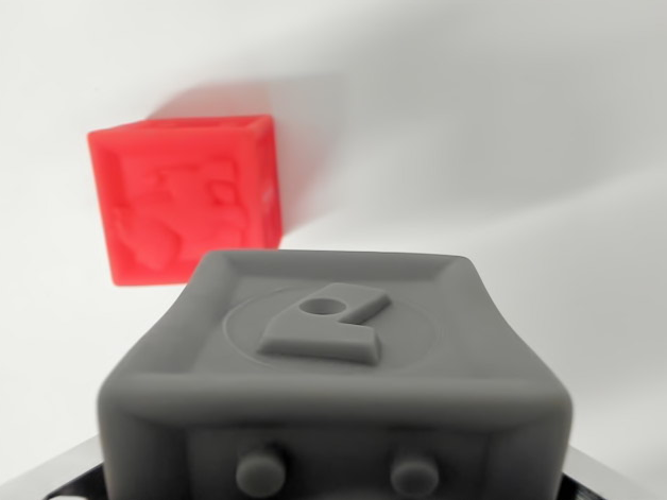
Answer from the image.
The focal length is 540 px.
| the surface at x=334, y=95 distance to camera | 222 millimeters |
| more remote of the surface at x=202, y=228 and the surface at x=480, y=209 | the surface at x=480, y=209 |
| camera depth of the surface at x=342, y=454 | 71 millimeters |
| 3D distance between the surface at x=277, y=193 and the surface at x=56, y=426 | 164 millimeters |
| estimated depth of the surface at x=277, y=193 | 229 millimeters |
| the surface at x=580, y=314 range from camera | 248 millimeters |
| the surface at x=56, y=426 camera depth | 270 millimeters |
